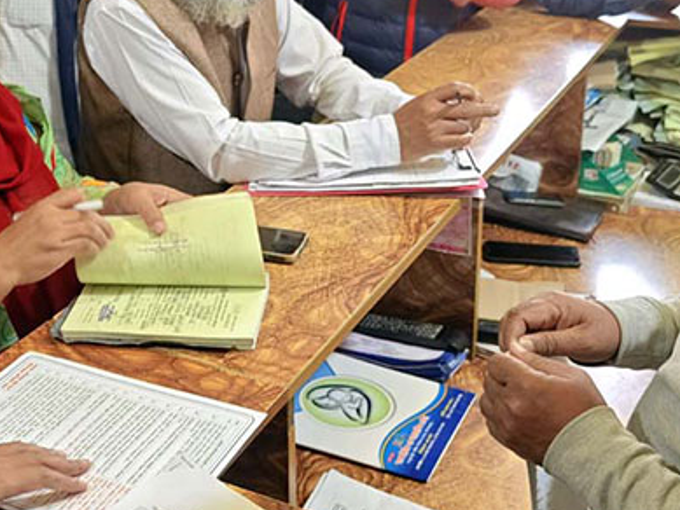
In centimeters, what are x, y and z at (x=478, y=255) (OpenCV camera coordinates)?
(26, 0, 196)

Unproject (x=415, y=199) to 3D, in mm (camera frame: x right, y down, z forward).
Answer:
(129, -99, 1808)

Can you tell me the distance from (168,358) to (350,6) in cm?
181

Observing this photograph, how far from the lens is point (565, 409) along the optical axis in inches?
47.6

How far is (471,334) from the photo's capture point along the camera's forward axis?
2061mm

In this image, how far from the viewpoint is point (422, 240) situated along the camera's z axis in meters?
1.66

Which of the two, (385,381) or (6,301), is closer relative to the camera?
(6,301)

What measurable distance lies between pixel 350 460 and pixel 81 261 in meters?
0.60

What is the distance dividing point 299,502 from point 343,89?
109cm

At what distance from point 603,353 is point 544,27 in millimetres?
1608

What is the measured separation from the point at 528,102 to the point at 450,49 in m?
0.44

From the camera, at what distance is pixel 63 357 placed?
1303mm

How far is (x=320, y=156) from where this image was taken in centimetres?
189

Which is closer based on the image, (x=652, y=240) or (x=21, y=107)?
(x=21, y=107)

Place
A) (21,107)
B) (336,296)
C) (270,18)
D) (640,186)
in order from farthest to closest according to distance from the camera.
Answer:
(640,186), (270,18), (21,107), (336,296)

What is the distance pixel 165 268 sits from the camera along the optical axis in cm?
144

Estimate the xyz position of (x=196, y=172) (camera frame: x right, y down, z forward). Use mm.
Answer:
(-308, -178, 2147)

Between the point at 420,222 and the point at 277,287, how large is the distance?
35cm

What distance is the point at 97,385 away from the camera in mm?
1243

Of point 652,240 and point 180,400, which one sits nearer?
point 180,400

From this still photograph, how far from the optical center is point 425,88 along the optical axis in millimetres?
2355

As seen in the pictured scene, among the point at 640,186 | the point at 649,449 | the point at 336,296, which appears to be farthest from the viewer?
the point at 640,186

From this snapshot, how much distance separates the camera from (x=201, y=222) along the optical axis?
149 centimetres
